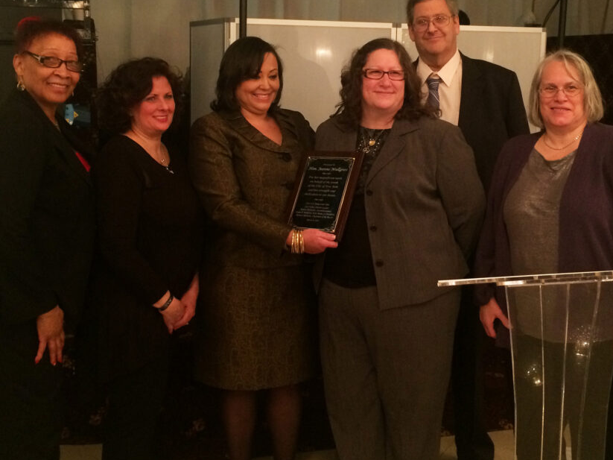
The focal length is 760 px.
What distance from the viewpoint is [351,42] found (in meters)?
3.61

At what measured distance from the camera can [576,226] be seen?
1.96 meters

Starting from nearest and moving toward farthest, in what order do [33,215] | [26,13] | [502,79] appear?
[33,215]
[502,79]
[26,13]

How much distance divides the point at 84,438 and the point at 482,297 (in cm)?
176

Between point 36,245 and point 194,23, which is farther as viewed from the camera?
point 194,23

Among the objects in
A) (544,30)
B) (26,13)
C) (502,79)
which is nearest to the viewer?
(502,79)

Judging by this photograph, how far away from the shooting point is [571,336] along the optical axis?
1772mm

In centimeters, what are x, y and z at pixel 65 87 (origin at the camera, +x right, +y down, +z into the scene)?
(-67, -40, 212)

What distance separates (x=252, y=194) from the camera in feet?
7.61

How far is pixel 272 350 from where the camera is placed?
240 cm

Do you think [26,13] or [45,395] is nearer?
[45,395]

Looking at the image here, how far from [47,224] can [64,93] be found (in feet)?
1.21

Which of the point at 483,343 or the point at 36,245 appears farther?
the point at 483,343

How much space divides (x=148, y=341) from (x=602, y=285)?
130 centimetres

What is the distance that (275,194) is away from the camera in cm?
232

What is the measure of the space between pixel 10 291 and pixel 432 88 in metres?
1.49

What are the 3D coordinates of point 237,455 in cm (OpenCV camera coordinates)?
(-23, 74, 249)

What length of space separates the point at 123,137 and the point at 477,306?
1.30 meters

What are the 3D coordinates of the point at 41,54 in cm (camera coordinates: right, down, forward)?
(-72, -48, 208)

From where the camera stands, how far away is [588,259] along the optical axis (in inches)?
77.4

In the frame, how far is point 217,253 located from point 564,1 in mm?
2220

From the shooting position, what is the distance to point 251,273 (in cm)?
236

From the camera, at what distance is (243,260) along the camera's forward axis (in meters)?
2.35
